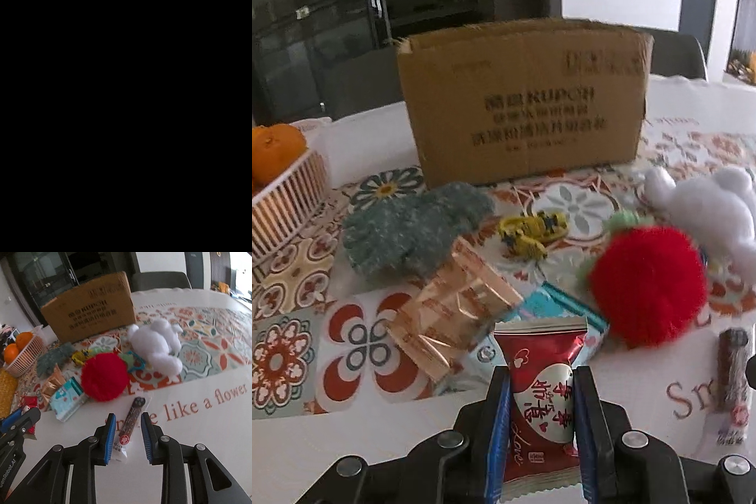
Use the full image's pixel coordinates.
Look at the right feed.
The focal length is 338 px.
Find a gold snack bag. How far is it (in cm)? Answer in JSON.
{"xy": [452, 313], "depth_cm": 20.1}
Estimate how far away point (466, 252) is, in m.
0.23
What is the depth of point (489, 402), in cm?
9.7
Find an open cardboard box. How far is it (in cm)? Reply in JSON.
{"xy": [527, 99], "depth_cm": 26.6}
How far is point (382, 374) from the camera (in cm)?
20.6
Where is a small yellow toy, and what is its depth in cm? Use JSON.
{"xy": [535, 234], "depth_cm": 26.6}
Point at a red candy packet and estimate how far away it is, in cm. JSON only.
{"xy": [541, 401], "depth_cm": 10.7}
